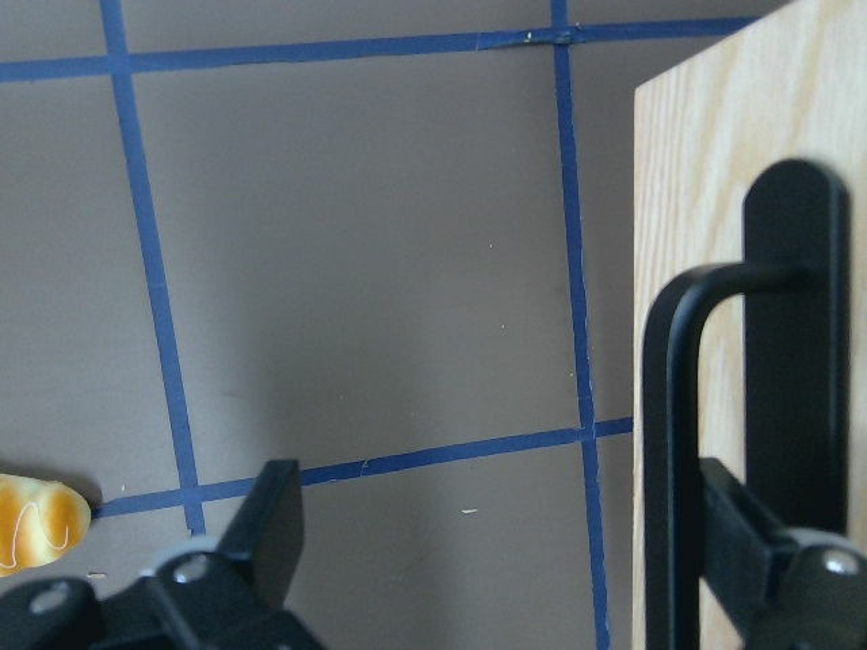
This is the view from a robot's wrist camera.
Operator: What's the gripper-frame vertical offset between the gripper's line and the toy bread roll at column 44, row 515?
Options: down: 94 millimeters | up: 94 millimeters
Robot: down: 94 millimeters
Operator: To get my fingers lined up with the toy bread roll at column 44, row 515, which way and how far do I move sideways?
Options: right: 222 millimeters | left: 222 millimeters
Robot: left: 222 millimeters
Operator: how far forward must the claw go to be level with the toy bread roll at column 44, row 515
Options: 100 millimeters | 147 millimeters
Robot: 147 millimeters
